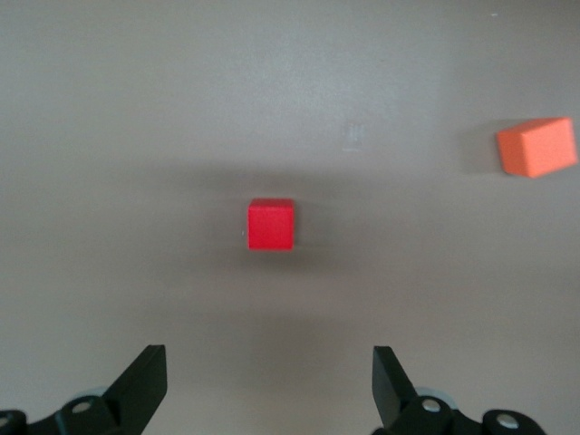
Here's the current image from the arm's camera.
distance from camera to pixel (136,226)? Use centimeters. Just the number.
43.0
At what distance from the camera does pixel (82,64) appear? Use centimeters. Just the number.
38.5
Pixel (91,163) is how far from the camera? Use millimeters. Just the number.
411
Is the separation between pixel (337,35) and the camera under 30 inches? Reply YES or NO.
YES
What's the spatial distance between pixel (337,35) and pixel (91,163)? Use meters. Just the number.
0.316
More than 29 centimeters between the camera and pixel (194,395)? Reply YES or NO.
YES
